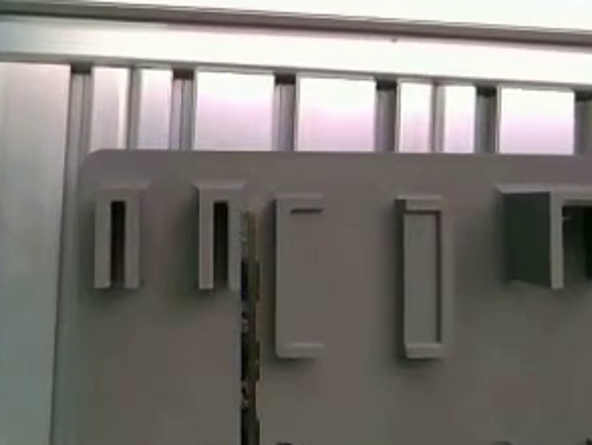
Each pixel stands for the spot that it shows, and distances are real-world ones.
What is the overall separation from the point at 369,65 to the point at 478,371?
123 millimetres

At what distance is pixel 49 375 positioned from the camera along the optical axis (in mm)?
297

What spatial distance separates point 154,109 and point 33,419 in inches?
4.95

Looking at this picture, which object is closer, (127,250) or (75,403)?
(127,250)

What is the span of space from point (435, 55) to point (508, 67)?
0.029 metres

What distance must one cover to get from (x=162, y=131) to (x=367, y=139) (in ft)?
0.259

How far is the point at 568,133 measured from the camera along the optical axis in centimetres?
32.4

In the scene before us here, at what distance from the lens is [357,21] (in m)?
0.309

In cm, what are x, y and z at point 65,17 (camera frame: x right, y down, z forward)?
(-8.9, -7.9, 29.5)

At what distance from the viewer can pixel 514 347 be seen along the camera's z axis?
1.036 feet

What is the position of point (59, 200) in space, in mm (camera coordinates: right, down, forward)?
(-90, -8, 295)

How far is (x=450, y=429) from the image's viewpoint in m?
0.313

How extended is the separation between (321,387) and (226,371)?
0.117 feet

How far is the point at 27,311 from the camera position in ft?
0.968

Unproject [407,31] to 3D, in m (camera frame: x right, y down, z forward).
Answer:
(0.043, -0.075, 0.315)

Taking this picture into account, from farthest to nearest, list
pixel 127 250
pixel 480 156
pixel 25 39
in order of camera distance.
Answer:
pixel 480 156 > pixel 25 39 > pixel 127 250

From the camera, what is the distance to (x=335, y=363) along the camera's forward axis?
1.003ft

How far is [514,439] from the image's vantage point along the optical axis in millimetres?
316

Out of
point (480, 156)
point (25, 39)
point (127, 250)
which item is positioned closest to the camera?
point (127, 250)

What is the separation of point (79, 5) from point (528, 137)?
0.181m

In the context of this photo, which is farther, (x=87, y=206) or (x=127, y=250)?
(x=87, y=206)

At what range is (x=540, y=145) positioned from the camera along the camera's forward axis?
322 mm

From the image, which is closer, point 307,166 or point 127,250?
point 127,250
